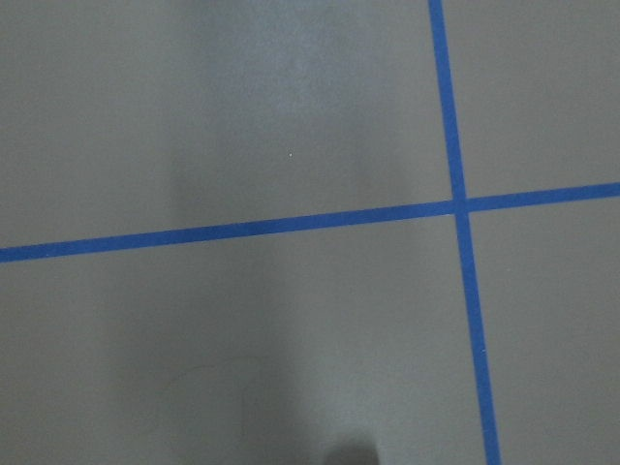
- camera range to pixel (299, 66): 32.3 cm
- depth to pixel (418, 218): 31.7 cm
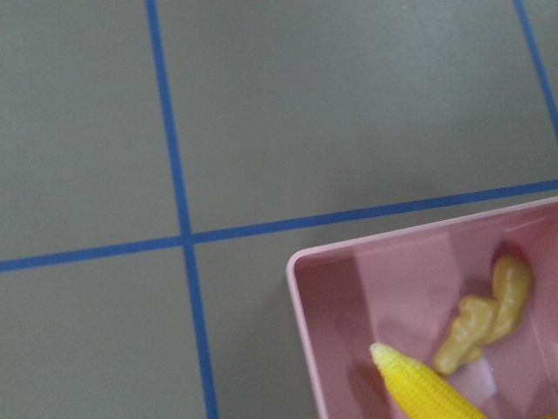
- camera range to pixel (178, 290): 36.6 cm
- depth to pixel (475, 237): 39.2 cm
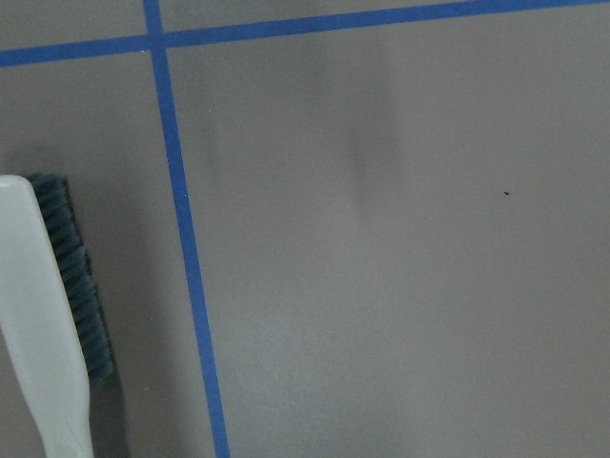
- camera range to pixel (12, 214): 24.2 cm
- depth to pixel (485, 387): 33.6 cm
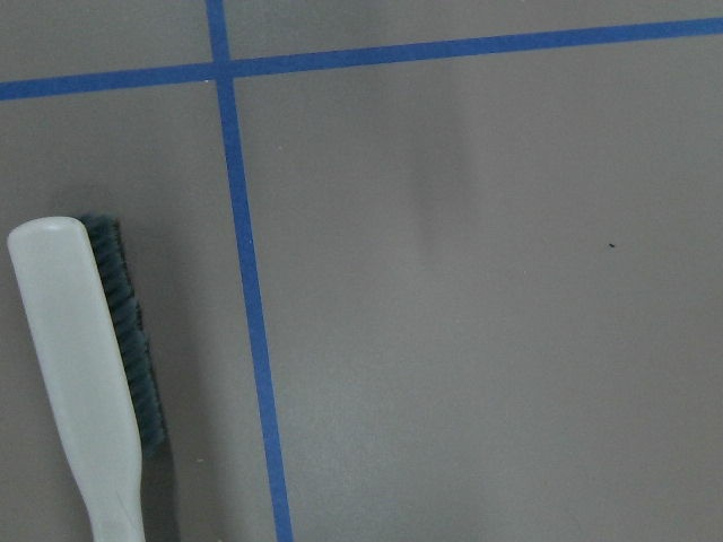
- camera range to pixel (658, 248): 34.1 cm
- depth to pixel (599, 496): 35.1 cm
